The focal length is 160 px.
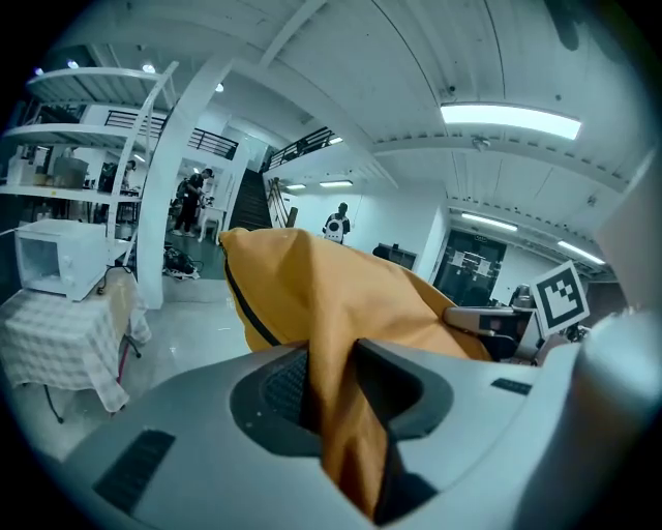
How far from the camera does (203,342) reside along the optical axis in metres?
1.019

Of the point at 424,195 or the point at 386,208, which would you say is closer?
the point at 424,195

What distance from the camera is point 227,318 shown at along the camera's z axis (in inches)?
55.76

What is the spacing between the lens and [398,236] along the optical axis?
3.083 meters

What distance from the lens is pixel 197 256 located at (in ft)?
6.121

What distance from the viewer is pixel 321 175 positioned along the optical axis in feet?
14.088

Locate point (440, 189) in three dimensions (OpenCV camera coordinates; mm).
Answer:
(2120, -1503, 2588)

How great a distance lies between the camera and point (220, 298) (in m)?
1.583

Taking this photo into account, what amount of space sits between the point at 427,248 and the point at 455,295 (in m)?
2.692

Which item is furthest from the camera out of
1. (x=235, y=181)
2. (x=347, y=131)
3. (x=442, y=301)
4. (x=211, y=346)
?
(x=235, y=181)

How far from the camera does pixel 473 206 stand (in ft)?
8.566

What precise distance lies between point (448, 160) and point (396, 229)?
161.3 cm

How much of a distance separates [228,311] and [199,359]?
0.722 m

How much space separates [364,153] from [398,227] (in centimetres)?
160.3

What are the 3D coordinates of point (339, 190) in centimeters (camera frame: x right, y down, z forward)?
(18.8, -218.2, 432.9)

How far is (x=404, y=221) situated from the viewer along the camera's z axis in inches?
119.08

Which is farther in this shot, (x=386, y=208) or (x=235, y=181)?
(x=386, y=208)
